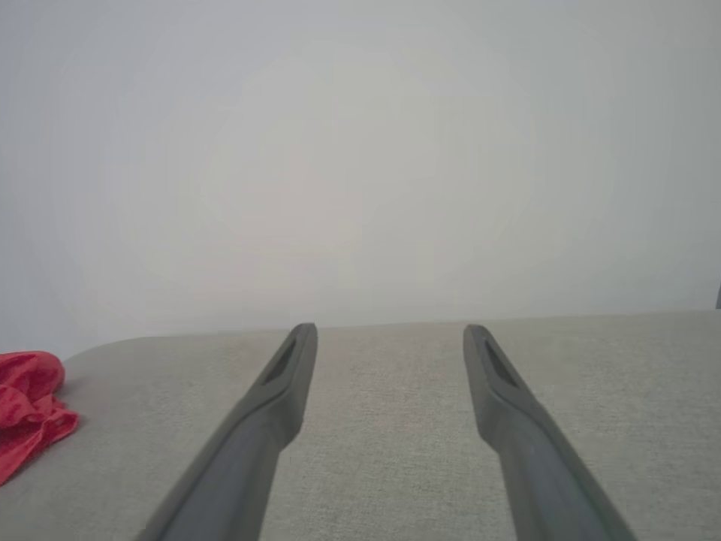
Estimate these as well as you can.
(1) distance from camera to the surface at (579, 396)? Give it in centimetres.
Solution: The camera is 25.9 centimeters from the surface at (579, 396).
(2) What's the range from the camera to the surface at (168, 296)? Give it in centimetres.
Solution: 66.4 centimeters from the camera.
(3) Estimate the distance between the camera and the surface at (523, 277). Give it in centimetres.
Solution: Depth: 51.1 centimeters.
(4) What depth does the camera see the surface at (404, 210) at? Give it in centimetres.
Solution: That's 51.5 centimeters.
